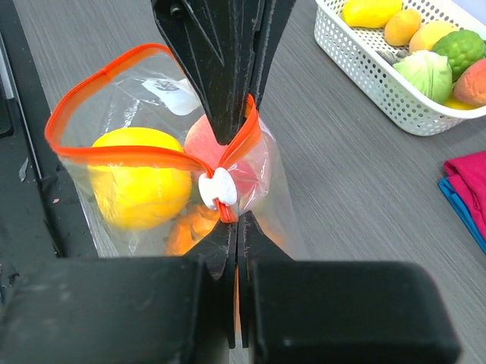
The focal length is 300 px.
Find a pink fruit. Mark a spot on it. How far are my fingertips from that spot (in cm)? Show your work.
Where the fingertips would meet: at (238, 217), depth ≈ 14.9 cm
Pink fruit: at (469, 90), depth ≈ 43.0 cm
Ahead = object depth - fingertip depth = 43.0 - 14.9 = 28.1 cm
Right of the fingertips ≈ 33.3 cm
Down from the fingertips ≈ -15.1 cm
Total distance = sqrt(ahead^2 + right^2 + down^2) = sqrt(28.1^2 + 33.3^2 + (-15.1)^2) = 46.1 cm
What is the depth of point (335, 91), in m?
0.52
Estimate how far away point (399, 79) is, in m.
0.42
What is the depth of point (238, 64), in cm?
12.9
